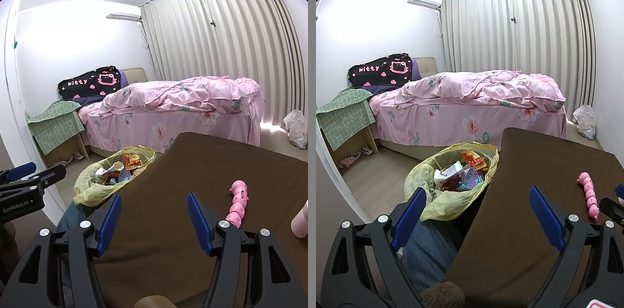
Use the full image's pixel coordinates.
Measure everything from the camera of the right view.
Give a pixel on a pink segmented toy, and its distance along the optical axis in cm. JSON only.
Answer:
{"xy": [589, 197], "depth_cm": 24.4}

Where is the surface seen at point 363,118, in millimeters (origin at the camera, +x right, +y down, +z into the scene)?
(-1121, -362, 1187)

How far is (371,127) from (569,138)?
2376mm

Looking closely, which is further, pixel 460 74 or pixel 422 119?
pixel 422 119

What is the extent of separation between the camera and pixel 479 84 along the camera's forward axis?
76.6 cm

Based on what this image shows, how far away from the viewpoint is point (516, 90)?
24.12 inches

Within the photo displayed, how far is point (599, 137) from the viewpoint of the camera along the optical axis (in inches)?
50.94

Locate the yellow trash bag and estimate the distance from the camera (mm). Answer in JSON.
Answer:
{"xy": [443, 201], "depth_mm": 296}

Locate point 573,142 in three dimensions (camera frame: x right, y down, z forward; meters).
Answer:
(0.436, -0.049, 0.505)

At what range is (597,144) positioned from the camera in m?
1.32

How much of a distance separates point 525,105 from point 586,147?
0.34 metres

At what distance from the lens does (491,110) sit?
70.0cm

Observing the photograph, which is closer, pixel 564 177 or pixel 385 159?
pixel 564 177

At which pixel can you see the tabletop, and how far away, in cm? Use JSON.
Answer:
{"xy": [538, 166], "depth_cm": 37.8}

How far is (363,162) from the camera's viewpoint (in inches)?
54.53

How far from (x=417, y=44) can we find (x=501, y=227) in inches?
107.98

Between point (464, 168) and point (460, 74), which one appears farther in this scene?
point (460, 74)

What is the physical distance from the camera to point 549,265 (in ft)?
0.52

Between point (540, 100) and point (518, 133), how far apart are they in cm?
19.8

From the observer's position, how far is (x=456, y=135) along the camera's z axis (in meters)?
0.89
